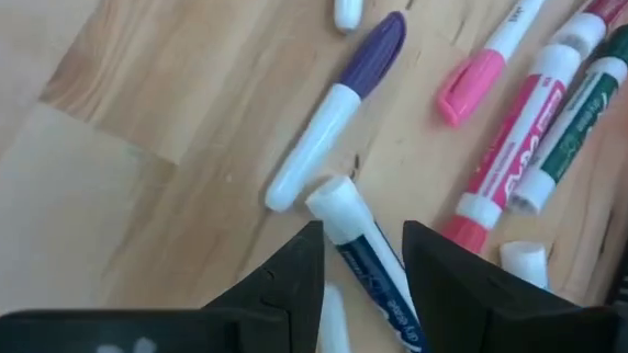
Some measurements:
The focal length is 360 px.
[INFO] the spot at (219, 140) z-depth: 124 millimetres
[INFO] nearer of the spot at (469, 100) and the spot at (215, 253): The spot at (215, 253)
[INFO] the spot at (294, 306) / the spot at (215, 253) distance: 70 millimetres
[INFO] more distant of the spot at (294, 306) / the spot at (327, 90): The spot at (327, 90)
